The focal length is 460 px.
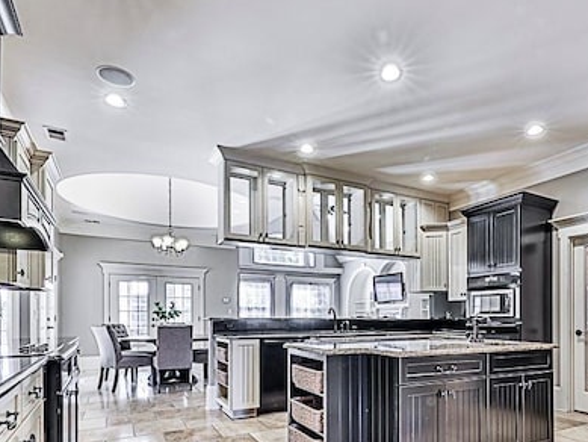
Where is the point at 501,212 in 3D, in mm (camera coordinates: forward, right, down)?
(4984, 2339, -88)

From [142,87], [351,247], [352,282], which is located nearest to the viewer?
[142,87]

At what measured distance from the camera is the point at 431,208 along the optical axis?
6355 millimetres

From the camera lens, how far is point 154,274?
969cm

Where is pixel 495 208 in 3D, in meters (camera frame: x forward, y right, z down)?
(5.05, 2.29, -0.14)

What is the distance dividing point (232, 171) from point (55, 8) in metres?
2.38

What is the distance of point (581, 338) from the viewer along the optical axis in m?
4.59

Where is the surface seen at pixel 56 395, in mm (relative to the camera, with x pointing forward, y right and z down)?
(2472, -1269, 948)

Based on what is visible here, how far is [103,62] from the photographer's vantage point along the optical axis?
3.44 meters

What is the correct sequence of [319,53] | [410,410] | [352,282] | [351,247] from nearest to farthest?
1. [410,410]
2. [319,53]
3. [351,247]
4. [352,282]

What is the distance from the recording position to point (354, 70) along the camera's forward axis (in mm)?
3394

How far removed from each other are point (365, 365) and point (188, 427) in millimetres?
2329

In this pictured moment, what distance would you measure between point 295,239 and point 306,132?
47.3 inches

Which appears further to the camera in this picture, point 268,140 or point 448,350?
point 268,140

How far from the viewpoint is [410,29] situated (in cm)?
288

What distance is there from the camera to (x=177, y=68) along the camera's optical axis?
11.4 ft

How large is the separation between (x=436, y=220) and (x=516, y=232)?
5.36 ft

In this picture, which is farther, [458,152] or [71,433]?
[458,152]

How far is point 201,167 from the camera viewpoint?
5.71m

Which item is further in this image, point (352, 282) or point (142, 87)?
point (352, 282)

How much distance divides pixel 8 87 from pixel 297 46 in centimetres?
230

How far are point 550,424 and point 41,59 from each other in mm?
4472

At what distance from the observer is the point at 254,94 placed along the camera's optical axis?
3772mm
